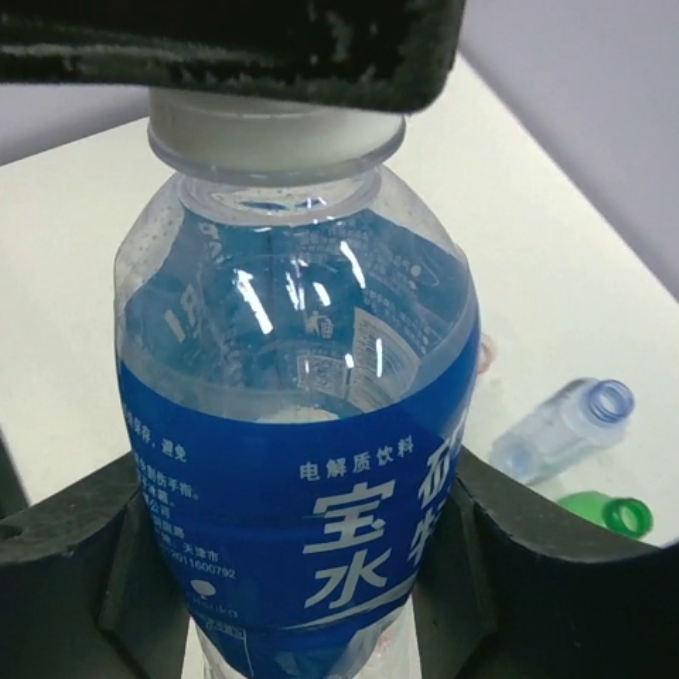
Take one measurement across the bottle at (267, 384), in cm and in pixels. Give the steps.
True size ≈ 4.9 cm
Edges: (119, 384), (471, 384)
Apparent size = 471 - 119 = 352 px
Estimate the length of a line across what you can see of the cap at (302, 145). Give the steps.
True size ≈ 3.0 cm
Edges: (149, 129), (388, 155)
Apparent size = sqrt((388 - 149)^2 + (155 - 129)^2) = 240 px
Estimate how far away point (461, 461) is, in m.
0.103
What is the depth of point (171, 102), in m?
0.070
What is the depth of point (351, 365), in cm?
7.7
